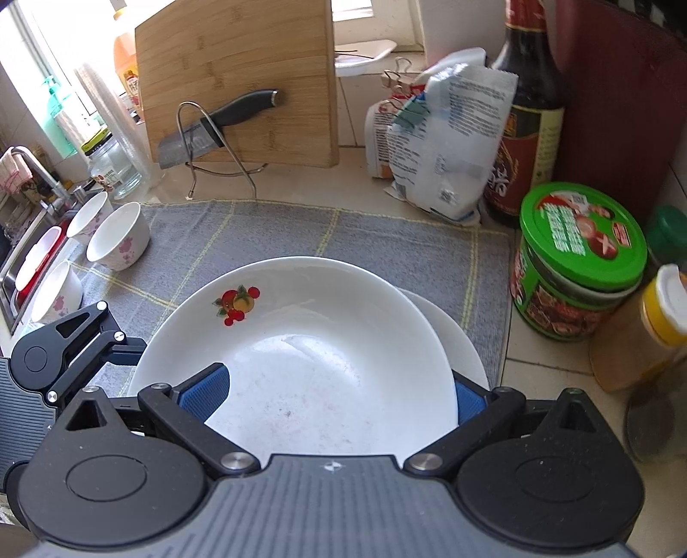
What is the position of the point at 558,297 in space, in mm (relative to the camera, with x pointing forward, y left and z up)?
(171, -145, -1)

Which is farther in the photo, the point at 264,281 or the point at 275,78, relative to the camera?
the point at 275,78

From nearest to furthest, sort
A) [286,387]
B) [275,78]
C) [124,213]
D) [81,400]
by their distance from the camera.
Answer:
1. [81,400]
2. [286,387]
3. [275,78]
4. [124,213]

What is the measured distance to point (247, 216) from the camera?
0.370m

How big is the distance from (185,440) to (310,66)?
305 millimetres

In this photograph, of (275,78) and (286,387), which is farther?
(275,78)

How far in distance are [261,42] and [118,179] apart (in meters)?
0.450

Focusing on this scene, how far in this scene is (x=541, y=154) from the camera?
0.194 m

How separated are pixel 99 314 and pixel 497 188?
32.9 centimetres

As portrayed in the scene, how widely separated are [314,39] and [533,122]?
7.91 inches

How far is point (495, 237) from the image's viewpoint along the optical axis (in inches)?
10.44

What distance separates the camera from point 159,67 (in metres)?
0.320

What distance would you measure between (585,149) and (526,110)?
0.208ft

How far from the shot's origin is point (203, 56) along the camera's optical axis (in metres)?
0.282

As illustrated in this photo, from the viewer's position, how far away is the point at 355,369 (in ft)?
0.497

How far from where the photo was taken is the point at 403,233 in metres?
0.295

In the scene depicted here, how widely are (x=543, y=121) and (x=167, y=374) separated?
300mm

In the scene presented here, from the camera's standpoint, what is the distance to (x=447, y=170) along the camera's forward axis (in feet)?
0.811

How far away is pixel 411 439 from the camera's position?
0.116 m

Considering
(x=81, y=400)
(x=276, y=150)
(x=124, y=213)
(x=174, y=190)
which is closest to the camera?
(x=81, y=400)

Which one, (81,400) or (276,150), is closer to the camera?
(81,400)

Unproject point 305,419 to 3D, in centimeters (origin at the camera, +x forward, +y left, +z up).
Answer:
(14.5, 1.4, -6.0)

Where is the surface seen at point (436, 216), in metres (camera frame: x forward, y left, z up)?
(0.298, -0.100, 0.077)
